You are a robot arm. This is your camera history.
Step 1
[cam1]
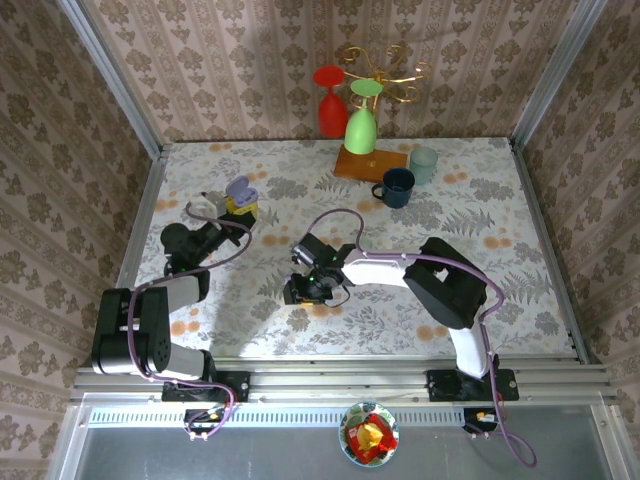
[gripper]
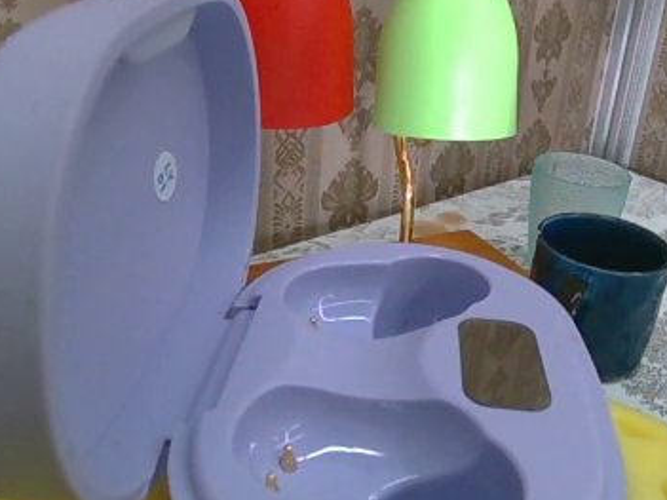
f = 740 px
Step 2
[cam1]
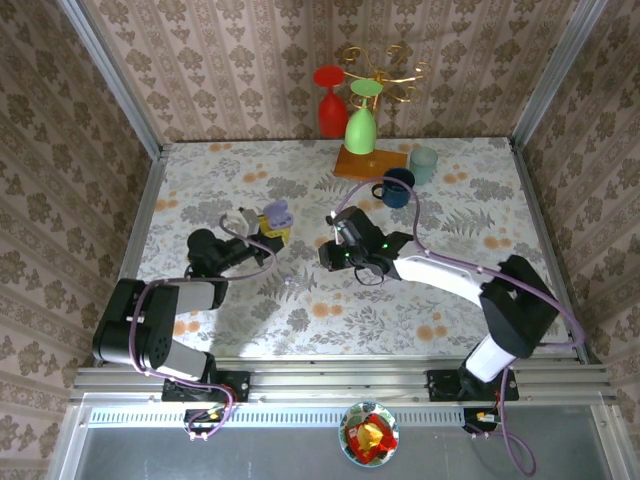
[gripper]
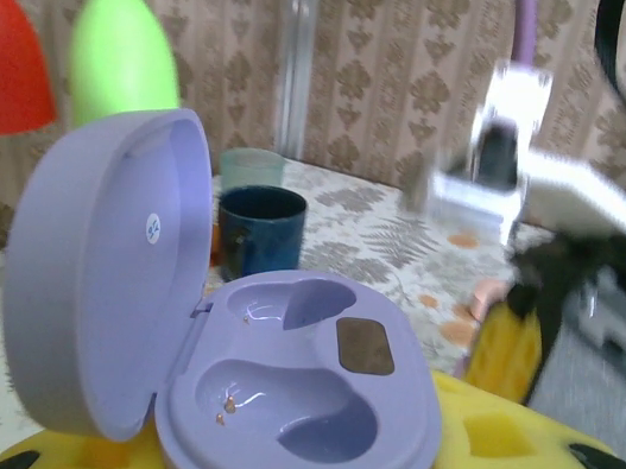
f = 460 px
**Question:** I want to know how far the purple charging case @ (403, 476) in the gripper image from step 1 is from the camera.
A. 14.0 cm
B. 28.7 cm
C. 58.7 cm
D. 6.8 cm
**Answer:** D.

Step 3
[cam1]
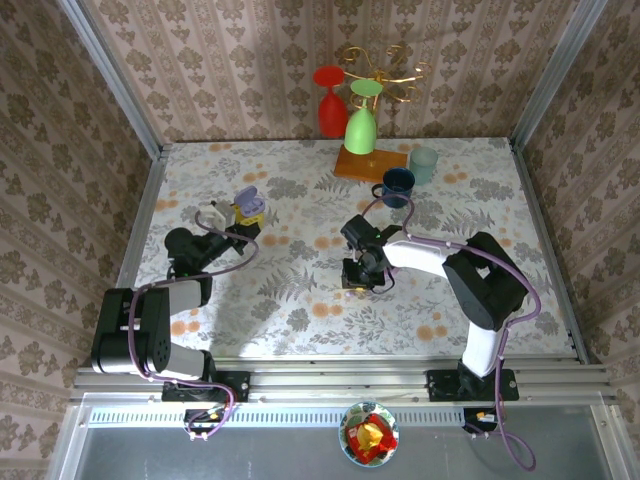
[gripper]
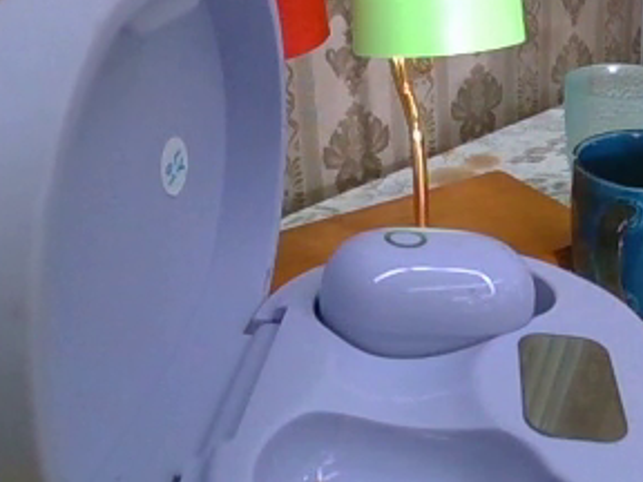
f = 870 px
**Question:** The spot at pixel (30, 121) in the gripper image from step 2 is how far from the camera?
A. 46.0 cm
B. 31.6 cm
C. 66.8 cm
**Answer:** B.

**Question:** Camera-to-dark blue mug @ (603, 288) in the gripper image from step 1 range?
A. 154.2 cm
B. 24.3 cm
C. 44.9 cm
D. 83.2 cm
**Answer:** C.

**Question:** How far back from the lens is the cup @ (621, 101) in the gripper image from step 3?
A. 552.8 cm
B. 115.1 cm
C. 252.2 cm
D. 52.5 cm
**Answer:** D.

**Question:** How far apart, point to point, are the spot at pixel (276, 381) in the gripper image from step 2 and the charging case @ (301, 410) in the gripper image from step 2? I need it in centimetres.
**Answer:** 0.5 cm

